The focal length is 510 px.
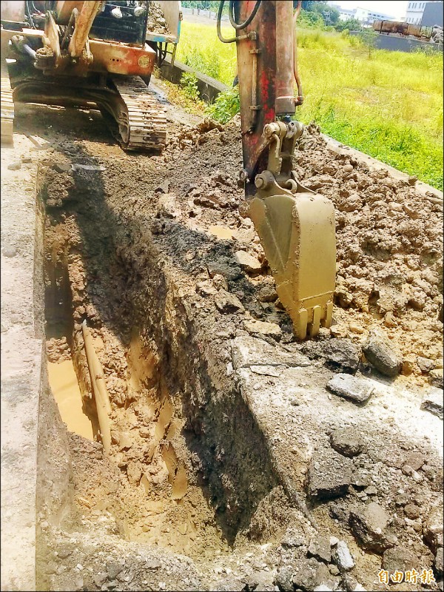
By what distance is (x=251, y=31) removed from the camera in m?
3.27

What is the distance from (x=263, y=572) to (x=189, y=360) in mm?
1792

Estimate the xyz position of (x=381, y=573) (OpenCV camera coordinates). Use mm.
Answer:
(662, 1150, 2111)

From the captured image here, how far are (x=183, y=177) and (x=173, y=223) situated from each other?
1.30 meters

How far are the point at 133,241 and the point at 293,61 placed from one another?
8.08 feet

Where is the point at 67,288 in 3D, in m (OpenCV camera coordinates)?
(-1.69, -0.09, 5.57)

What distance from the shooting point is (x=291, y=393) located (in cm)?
289

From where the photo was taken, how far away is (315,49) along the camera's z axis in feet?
10.5

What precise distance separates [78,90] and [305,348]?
596 cm

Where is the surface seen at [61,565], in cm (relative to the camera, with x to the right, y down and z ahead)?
(-69, 117, 220)

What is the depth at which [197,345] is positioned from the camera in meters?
3.61

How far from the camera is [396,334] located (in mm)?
3434

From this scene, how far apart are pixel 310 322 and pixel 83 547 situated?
6.13ft

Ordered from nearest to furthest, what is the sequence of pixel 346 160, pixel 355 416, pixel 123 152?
pixel 355 416
pixel 346 160
pixel 123 152

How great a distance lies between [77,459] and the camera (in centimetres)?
368

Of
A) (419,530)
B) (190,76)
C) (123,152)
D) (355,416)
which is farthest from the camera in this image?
(190,76)

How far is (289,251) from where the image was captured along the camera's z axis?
3.24 m

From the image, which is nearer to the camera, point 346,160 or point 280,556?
point 280,556

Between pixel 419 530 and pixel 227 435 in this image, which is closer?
pixel 419 530

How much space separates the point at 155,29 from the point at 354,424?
6.46m

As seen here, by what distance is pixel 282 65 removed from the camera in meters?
3.15

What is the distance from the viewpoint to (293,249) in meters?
3.21

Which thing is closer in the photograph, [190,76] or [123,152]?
[123,152]
